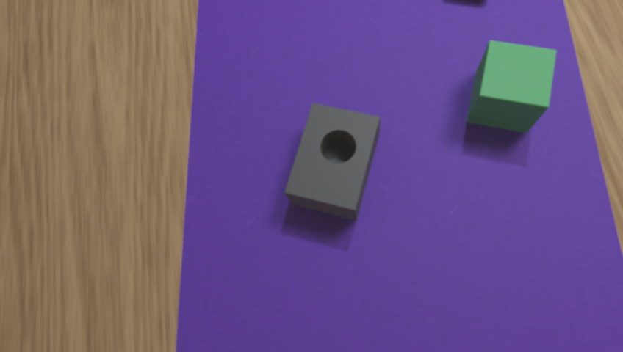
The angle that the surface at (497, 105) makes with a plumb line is 0 degrees.
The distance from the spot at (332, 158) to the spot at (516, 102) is 0.155 metres.
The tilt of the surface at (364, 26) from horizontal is 0 degrees.
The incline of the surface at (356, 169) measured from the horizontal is 0 degrees.
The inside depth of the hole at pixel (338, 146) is 0.027 metres.
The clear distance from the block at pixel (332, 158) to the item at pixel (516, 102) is 0.079 metres.
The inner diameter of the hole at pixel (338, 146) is 0.030 metres.
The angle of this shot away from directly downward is 19 degrees.
